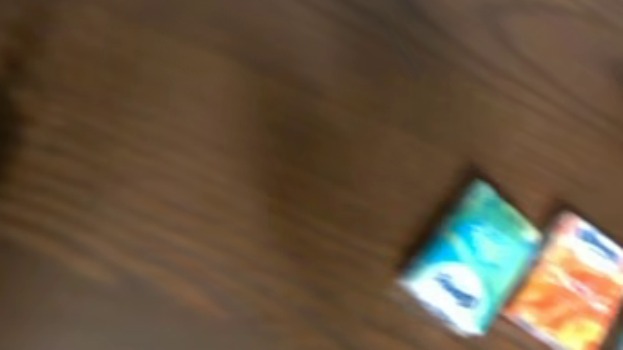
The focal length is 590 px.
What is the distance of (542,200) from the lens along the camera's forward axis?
371mm

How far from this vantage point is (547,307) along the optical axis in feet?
1.066

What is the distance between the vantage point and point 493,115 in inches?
15.04

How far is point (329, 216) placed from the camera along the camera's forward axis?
0.349 metres

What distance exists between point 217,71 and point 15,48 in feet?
0.359

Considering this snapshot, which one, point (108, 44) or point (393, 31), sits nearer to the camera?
point (108, 44)

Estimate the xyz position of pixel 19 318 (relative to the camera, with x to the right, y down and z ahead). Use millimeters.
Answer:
(-145, 72, 316)

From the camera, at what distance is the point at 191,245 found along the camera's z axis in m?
0.335

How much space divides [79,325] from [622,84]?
38.1 centimetres

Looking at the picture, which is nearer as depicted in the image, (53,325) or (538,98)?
(53,325)

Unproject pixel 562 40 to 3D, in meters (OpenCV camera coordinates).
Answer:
(0.181, -0.097, 0.405)

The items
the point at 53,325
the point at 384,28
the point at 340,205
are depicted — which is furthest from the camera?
the point at 384,28

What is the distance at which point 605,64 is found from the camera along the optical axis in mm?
405

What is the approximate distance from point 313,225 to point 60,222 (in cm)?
13.4

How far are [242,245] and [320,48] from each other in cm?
13.4

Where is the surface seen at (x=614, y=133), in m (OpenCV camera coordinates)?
(0.214, -0.030, 0.391)

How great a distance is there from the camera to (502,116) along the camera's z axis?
1.254 feet

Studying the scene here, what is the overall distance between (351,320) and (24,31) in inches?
9.72

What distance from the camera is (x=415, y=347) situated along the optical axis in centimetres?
33.6

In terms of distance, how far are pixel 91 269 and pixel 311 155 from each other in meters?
0.134

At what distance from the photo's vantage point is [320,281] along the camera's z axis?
33.9 cm

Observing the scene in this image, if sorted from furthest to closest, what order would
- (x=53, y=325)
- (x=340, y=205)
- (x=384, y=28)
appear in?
1. (x=384, y=28)
2. (x=340, y=205)
3. (x=53, y=325)

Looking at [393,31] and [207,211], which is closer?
[207,211]
